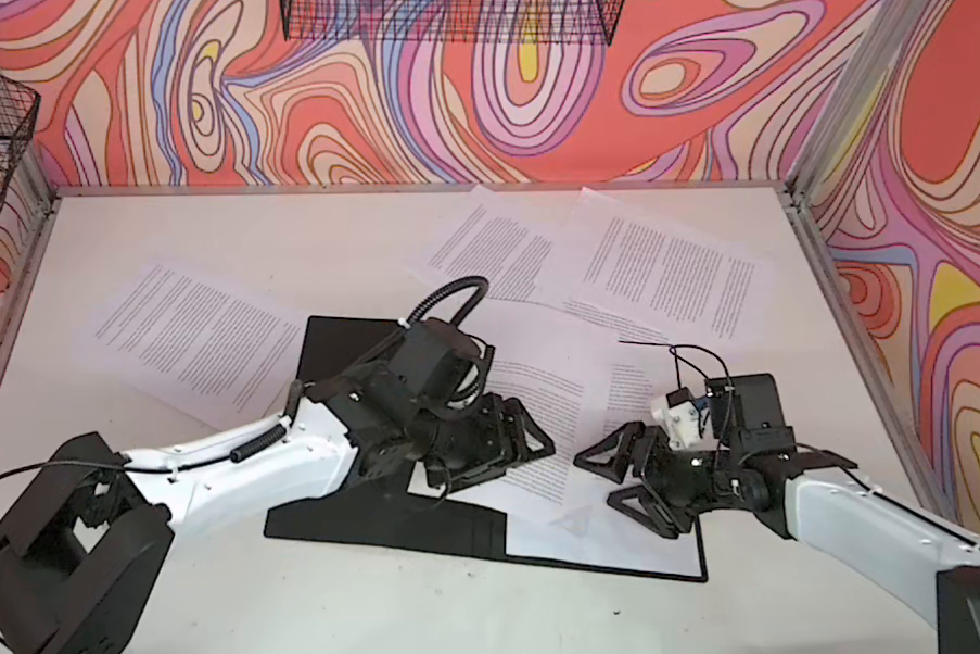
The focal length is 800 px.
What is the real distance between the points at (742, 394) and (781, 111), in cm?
63.7
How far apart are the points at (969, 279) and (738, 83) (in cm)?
40.2
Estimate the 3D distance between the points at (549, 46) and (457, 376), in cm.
60.8
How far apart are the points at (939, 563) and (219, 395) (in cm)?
75.6
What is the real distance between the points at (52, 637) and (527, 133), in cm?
96.2
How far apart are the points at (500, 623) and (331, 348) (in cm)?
39.6
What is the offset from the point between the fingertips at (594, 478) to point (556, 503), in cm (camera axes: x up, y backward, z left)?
-3.0, -0.8, 4.1
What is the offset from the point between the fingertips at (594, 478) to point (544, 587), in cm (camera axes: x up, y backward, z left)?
-11.1, 2.8, 6.1
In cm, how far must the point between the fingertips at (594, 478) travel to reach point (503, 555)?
13.3
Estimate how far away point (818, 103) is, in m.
1.180
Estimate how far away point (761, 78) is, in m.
1.150
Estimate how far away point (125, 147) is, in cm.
121.4
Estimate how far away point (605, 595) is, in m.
0.856
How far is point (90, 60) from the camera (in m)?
1.098
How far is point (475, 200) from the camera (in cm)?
124.2
